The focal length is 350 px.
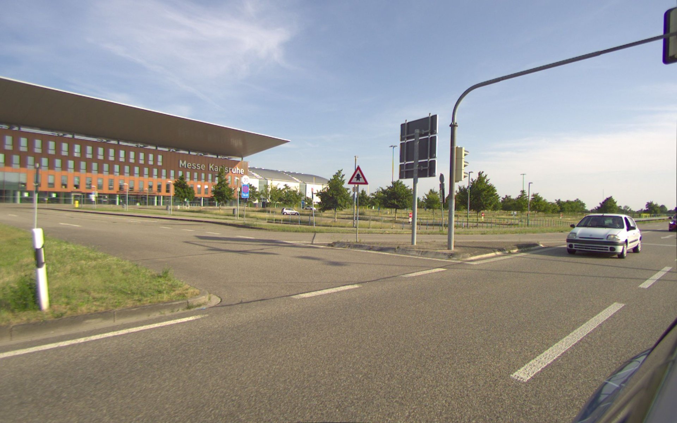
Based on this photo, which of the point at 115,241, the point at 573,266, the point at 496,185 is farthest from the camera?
the point at 496,185

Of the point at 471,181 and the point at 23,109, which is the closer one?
the point at 471,181

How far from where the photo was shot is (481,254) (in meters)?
11.2

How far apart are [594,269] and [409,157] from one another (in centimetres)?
723

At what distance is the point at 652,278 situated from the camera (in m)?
7.57

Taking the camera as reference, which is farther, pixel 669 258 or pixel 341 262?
pixel 669 258

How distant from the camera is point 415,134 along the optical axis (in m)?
13.4

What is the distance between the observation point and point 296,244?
1385 cm

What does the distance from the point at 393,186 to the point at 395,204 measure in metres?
4.01

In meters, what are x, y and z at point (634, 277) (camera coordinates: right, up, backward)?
(6.66, -1.50, -7.75)

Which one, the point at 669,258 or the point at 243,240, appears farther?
the point at 243,240

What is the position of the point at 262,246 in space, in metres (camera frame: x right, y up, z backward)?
(-2.71, -1.40, -13.20)

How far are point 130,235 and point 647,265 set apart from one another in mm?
19352

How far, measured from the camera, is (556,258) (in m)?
10.6

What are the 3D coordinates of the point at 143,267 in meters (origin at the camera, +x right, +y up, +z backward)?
(-4.12, -1.25, -7.56)

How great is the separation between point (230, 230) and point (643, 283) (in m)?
18.3

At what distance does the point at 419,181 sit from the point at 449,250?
3.01 meters

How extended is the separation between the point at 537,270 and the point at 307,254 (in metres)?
6.30

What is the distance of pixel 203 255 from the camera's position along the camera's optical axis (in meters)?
10.6

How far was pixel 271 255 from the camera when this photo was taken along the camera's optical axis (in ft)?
35.4

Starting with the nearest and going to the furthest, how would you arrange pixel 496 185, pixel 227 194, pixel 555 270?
pixel 555 270, pixel 496 185, pixel 227 194

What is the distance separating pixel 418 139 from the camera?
13199mm

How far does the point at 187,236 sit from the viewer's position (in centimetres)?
1659
